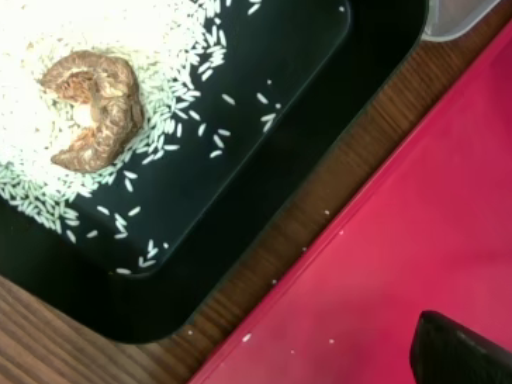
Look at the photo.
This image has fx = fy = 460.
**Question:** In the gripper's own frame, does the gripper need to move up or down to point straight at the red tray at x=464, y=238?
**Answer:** down

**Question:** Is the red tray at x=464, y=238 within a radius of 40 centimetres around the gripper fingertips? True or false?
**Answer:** true

